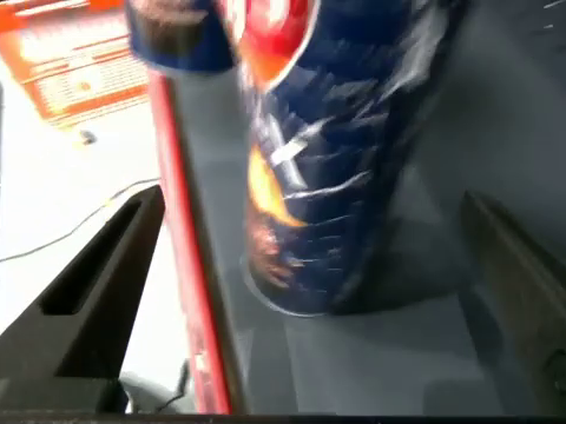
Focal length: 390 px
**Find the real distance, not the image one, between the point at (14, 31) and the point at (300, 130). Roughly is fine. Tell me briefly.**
Going straight from the point at (14, 31) to the point at (300, 130) covers 800mm.

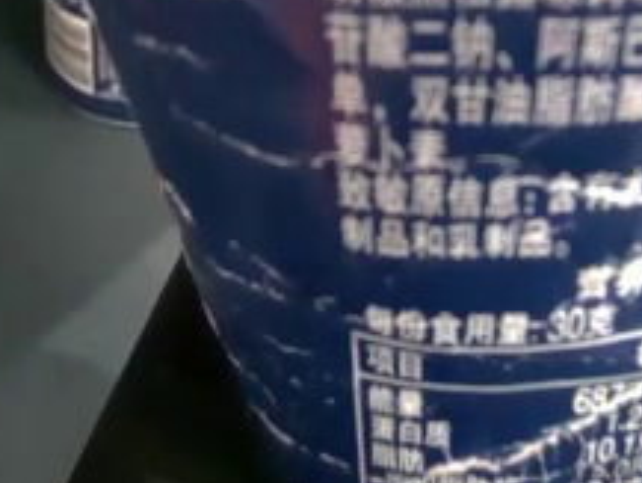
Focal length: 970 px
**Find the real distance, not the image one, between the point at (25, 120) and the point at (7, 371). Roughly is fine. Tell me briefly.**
Going straight from the point at (25, 120) to the point at (7, 371) covers 93mm.

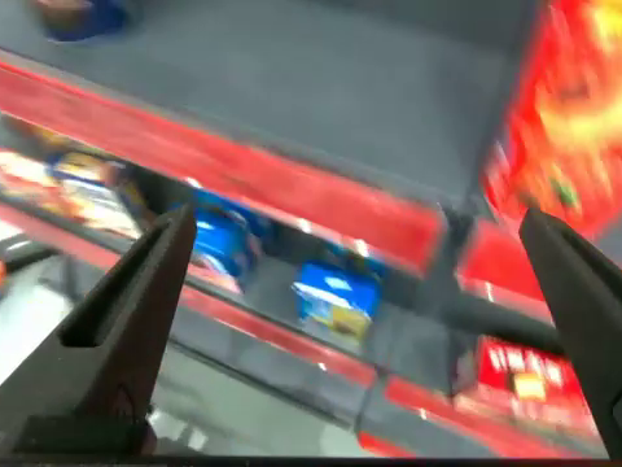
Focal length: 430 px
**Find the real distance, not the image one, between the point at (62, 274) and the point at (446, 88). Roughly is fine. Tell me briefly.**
Going straight from the point at (62, 274) to the point at (446, 88) covers 1108mm.

